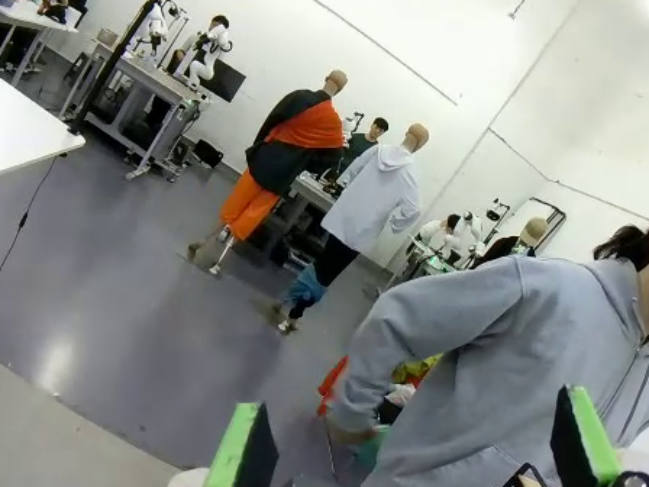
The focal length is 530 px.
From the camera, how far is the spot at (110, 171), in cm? Roughly 378.8 centimeters.
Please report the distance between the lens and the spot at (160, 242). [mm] Somewhere near 3362 millimeters.
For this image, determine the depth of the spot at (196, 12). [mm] Roughly 5211 millimeters from the viewpoint.
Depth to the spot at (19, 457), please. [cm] Looks like 138.8 centimeters.
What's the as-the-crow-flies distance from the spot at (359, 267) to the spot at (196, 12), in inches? Roughly 131.6 inches.
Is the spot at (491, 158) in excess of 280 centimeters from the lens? yes
